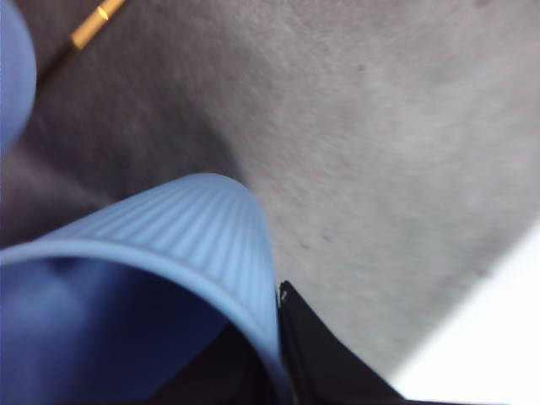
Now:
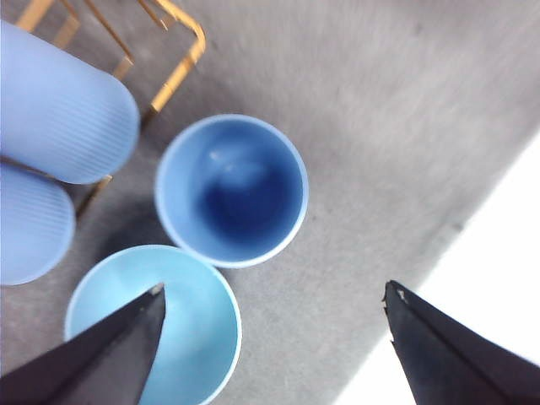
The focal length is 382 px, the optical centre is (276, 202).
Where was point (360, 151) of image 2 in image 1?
[380, 161]
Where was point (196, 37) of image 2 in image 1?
out of view
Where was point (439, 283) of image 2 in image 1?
[449, 341]
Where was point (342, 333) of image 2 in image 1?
hidden
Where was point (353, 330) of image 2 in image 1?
hidden
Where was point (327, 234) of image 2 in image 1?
[321, 269]
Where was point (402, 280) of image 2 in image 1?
[406, 335]
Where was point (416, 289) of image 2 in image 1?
[421, 347]
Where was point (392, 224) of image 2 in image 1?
[406, 264]
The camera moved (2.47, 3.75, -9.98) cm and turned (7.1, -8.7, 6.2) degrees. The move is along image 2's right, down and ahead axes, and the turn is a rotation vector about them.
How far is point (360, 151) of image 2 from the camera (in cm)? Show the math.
Match in image 1: (380, 161)
Lens distortion: small
With the camera's turn undone = (380, 161) rotated by (-7.1, 8.7, -6.2) degrees = (442, 193)
Shift in x = 442 - 360 = 82 px
Pixels from centre = 442 - 276 = 166 px
Depth = (focal length * move right - pixels from centre * move ahead) / shift = (382 * 2.47 - 166 * (-9.98)) / 82 = (943.54 - (-1656.68)) / 82 = 2600.22 / 82 = 31.7 cm
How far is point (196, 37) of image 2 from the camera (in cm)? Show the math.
Match in image 1: out of view, so can't triangulate
Estimated depth ~ 32.1 cm
